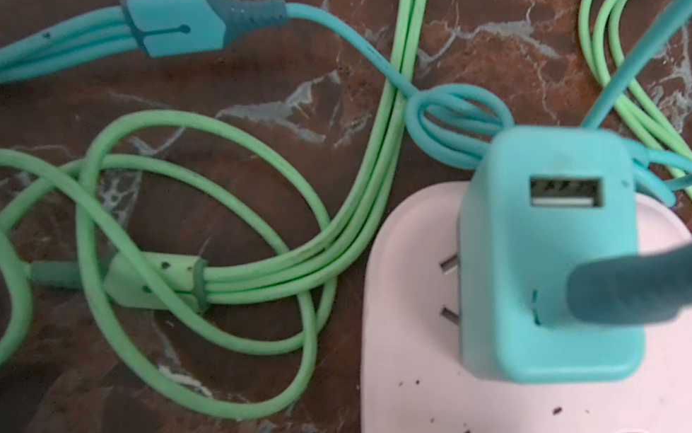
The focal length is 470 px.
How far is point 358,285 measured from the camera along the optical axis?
0.15 metres

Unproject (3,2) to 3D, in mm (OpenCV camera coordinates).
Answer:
(-93, -54, 172)

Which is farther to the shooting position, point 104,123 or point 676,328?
point 104,123

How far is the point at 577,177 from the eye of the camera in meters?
0.07

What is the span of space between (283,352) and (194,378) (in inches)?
0.95

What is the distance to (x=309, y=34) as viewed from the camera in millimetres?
170

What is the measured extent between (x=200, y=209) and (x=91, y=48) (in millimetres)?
48

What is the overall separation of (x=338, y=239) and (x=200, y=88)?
0.06 metres

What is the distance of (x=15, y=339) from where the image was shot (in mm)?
131

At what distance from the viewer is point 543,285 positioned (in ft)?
0.23

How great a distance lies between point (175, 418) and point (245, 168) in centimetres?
7.0

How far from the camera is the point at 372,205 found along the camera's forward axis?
0.490ft

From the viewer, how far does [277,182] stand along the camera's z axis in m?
0.16

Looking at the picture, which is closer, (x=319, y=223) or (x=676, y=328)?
(x=676, y=328)

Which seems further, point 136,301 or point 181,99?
point 181,99

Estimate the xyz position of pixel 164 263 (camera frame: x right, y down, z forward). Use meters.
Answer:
(-0.045, 0.013, 0.137)

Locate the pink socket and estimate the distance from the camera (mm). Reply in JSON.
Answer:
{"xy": [555, 426], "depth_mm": 106}

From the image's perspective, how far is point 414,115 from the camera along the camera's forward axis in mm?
130
